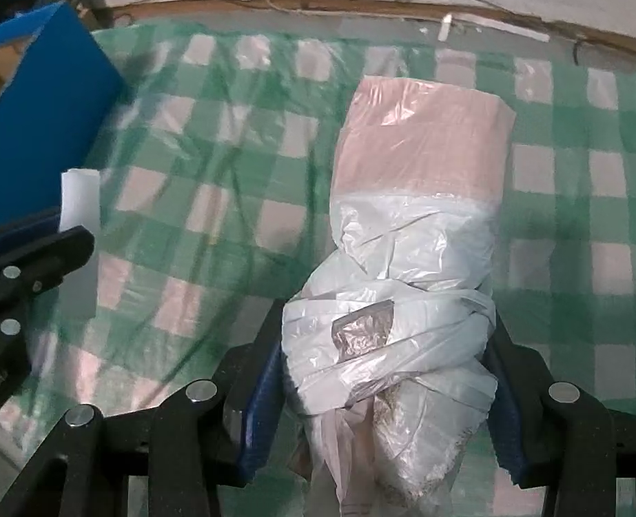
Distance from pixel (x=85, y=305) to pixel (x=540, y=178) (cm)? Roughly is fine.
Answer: 28 cm
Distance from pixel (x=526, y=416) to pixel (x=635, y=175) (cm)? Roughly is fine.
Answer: 26 cm
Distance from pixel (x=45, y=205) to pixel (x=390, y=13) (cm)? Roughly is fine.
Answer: 78 cm
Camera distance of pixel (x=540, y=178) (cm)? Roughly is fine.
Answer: 25 cm
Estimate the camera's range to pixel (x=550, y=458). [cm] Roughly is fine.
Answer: 6 cm
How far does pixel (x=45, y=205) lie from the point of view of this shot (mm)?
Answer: 299 mm
